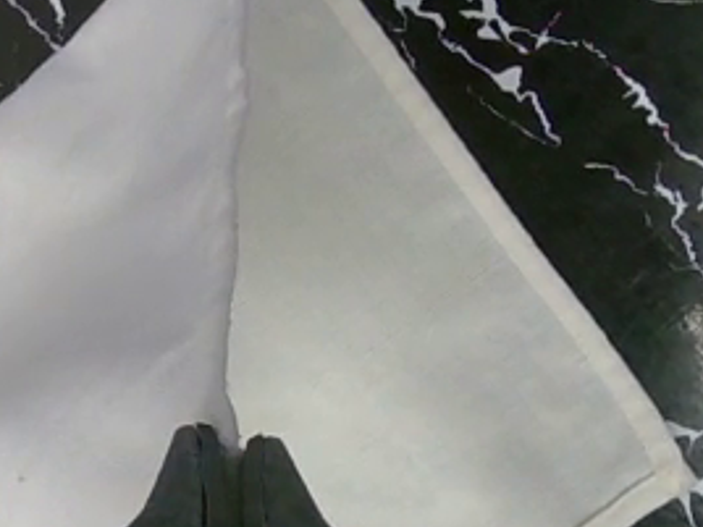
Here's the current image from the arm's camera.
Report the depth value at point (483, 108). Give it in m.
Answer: 0.325 m
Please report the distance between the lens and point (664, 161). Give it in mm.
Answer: 317 mm
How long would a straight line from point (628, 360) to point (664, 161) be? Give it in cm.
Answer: 6.2 cm
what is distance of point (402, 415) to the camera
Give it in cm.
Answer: 34.7 cm
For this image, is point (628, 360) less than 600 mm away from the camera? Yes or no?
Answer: Yes
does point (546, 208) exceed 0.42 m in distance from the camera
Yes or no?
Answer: No
